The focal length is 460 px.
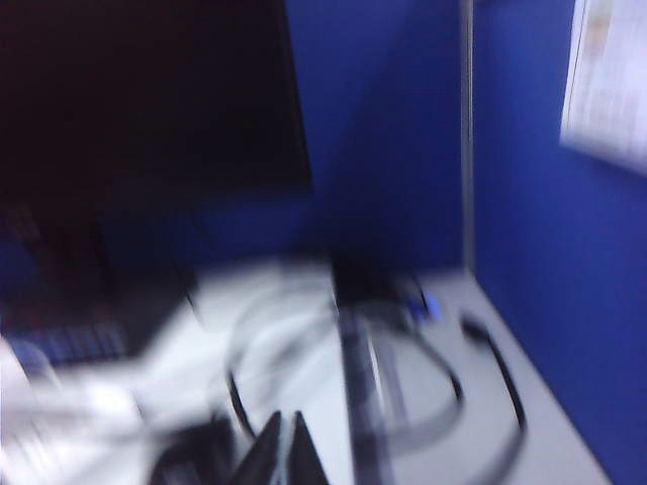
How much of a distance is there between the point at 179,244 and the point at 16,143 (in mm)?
237

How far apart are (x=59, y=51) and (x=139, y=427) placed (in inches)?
14.08

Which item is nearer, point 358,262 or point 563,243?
point 563,243

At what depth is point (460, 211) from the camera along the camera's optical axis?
661 millimetres

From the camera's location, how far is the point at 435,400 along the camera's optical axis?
478 millimetres

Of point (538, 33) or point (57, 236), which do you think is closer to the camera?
point (538, 33)

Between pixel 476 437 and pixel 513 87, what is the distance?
1.110 feet

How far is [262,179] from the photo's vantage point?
498 millimetres

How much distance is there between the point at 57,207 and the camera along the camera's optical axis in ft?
1.626

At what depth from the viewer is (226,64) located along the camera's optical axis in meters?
0.451

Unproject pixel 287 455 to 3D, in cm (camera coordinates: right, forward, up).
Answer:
(-0.8, 8.4, -3.9)

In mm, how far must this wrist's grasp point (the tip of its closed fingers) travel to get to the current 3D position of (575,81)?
343

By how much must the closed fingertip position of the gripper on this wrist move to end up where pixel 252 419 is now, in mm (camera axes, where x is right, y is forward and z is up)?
(-57, 299, -116)

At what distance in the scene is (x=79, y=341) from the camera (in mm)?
536

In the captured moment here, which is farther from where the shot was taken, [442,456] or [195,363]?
[195,363]

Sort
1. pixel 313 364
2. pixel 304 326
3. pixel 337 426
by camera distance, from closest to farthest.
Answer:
pixel 337 426, pixel 313 364, pixel 304 326

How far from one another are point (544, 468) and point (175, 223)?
518mm

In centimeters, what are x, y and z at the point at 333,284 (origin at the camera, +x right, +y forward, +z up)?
(0.5, 62.5, -5.9)

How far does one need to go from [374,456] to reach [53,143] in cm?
44.0

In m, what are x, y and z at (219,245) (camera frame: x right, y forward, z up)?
(-0.158, 0.662, -0.006)

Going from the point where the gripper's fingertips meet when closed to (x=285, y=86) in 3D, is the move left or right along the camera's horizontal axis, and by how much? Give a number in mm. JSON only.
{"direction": "left", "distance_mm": 35}

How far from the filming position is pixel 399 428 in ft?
1.470

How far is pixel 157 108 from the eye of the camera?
1.522 ft

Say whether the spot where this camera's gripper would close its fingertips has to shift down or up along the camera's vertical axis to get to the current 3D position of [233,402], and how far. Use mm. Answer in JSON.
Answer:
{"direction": "down", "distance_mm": 89}

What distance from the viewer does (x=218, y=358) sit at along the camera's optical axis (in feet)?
1.610

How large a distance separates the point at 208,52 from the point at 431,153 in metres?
0.320

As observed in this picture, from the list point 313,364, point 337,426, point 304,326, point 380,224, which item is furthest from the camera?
point 380,224
